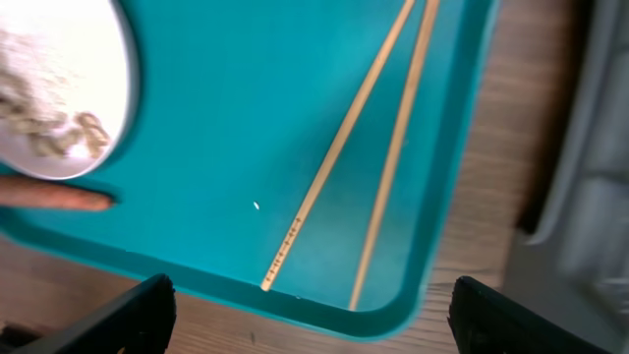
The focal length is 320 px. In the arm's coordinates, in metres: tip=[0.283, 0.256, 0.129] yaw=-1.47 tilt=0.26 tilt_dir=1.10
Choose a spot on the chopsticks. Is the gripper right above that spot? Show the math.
Chopsticks: at (342, 134)
Spot straight below the gripper: (355, 173)
Offset right in the image ≈ -0.009 m
Offset up in the image ≈ 0.026 m
Image right, in the arm's axes = (cos(yaw), sin(yaw)) = (cos(-1.47), sin(-1.47)) = (0.101, -0.995)
Image up, in the arm's axes = (-sin(yaw), cos(yaw)) = (0.995, 0.101)
Move = offset right · image right + offset up · image up = -0.009 · (0.101, -0.995) + 0.026 · (0.995, 0.101) = (0.025, 0.012) m
New position = tip + move = (0.283, 0.256) + (0.025, 0.012) = (0.308, 0.268) m
Distance to move = √(0.025² + 0.012²) = 0.028 m
Lined up (within 0.02 m)? 0.028 ≥ 0.02, so no
